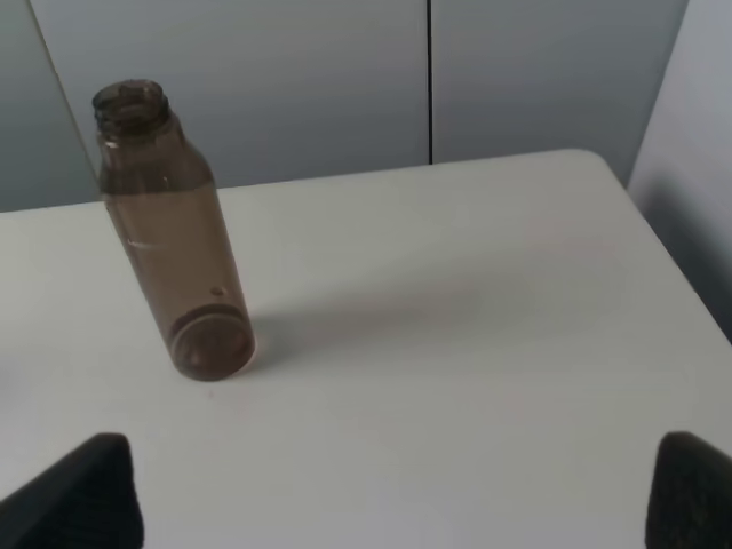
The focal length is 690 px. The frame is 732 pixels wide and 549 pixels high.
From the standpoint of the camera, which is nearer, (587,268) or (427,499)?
(427,499)

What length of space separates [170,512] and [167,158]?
21.3cm

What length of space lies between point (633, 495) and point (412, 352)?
0.576 ft

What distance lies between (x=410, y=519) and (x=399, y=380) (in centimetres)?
10.8

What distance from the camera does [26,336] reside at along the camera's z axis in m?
0.552

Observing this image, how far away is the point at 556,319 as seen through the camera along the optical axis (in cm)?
54.0

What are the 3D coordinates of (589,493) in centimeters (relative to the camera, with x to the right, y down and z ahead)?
(13.4, 13.2, 42.8)

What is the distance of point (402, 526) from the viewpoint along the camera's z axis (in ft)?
1.361

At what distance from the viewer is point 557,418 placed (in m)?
0.470

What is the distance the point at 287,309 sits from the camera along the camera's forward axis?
1.843 feet

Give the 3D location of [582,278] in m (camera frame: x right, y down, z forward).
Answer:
(0.177, 0.002, 0.577)

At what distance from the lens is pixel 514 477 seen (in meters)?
0.437

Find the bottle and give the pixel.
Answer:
(173, 235)

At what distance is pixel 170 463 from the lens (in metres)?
0.454

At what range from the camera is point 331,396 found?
0.491 meters

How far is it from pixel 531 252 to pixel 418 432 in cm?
21.8
